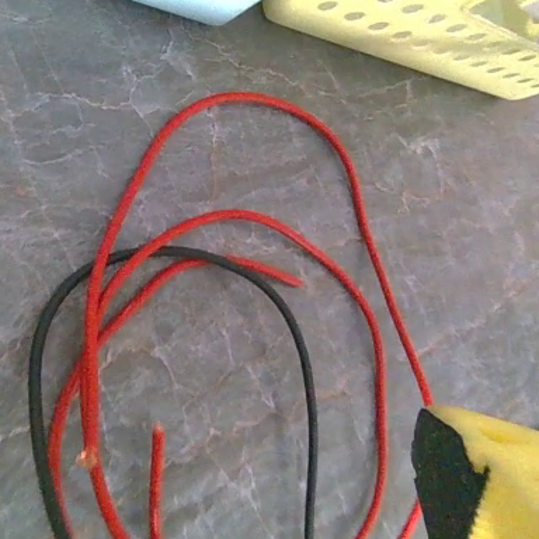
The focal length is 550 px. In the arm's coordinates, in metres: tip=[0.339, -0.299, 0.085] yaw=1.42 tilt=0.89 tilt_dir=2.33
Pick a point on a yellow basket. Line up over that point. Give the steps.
Yellow basket: pixel (518, 6)
Where the gripper would land: (50, 407)
Gap right in the picture ~ 0.136 m
Gap up in the picture ~ 0.131 m
Picture right, in the arm's axes = (cos(yaw), sin(yaw)) = (cos(1.42), sin(1.42)) = (0.150, 0.989)
Picture up, in the arm's axes = (-sin(yaw), cos(yaw)) = (-0.989, 0.150)
Move = gap right * picture right + gap up * picture up = 0.136 * (0.150, 0.989) + 0.131 * (-0.989, 0.150) = (-0.109, 0.154) m
New position = tip + move = (0.339, -0.299) + (-0.109, 0.154) = (0.230, -0.145) m
Distance to move = sqrt((-0.109)**2 + 0.154**2) = 0.189 m
Lined up already (within 0.02 m)? 0.189 >= 0.02, so no
